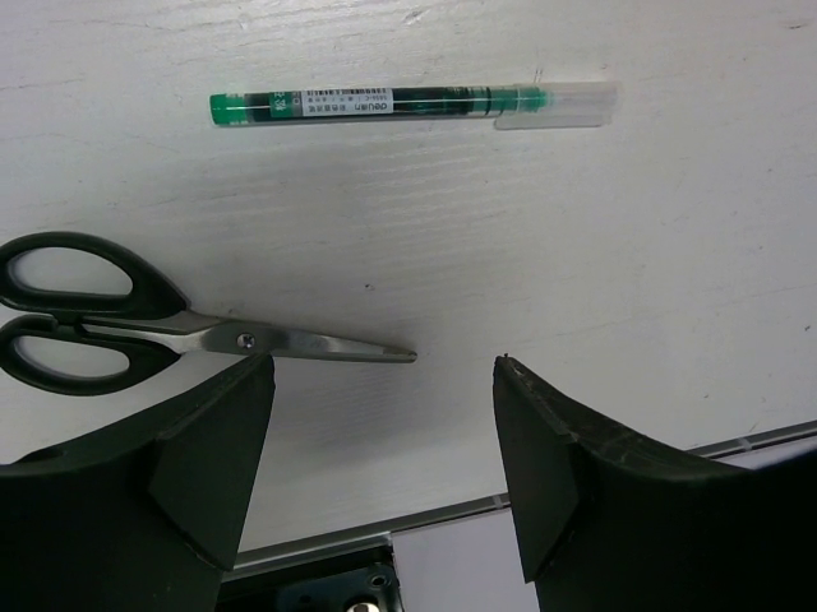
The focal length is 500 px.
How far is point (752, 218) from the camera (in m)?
0.220
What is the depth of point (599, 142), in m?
0.193
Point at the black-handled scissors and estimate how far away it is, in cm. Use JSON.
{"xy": [146, 324], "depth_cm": 18.6}
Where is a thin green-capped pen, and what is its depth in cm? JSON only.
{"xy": [540, 105], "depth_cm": 17.5}
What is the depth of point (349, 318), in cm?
20.7
